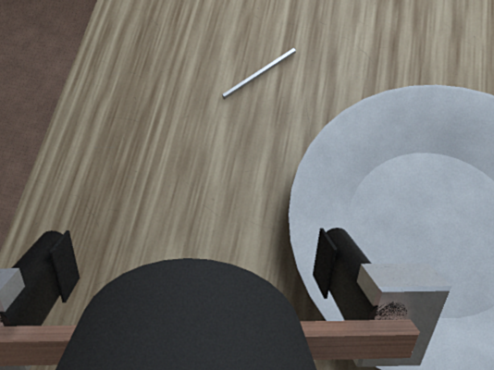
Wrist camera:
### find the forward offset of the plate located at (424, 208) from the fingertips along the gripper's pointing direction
The gripper's remaining advance to be level with the plate located at (424, 208) is 8.3 centimetres.

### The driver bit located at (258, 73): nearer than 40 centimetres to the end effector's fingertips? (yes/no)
Yes.

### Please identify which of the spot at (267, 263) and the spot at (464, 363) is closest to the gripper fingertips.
Of the two candidates, the spot at (267, 263) and the spot at (464, 363), the one nearest the TCP is the spot at (267, 263).

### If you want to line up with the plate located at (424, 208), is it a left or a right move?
The lateral correction needed for the plate located at (424, 208) is to the right.

